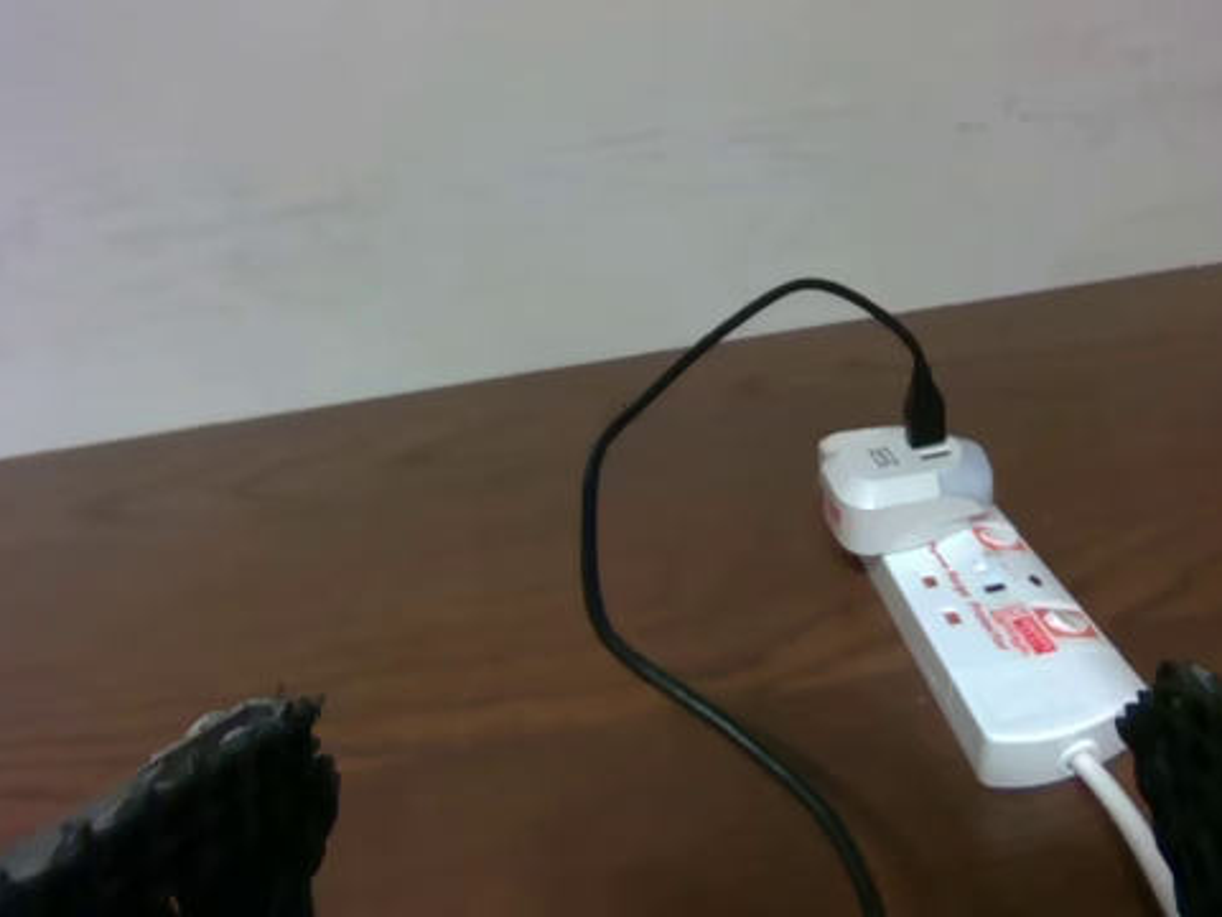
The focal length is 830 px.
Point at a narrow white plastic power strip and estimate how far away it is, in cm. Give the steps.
Position in the image: (1032, 678)
Opposite edges: (971, 763), (1134, 674)
Apparent size = sqrt((1134 - 971)^2 + (763 - 674)^2) = 186 px
Actual size: about 6.5 cm
Distance from the camera = focal length * actual size / apparent size = 830 * 6.5 / 186 = 29.0 cm
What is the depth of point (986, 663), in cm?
29.3
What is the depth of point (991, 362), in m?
0.548
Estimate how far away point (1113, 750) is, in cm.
27.2
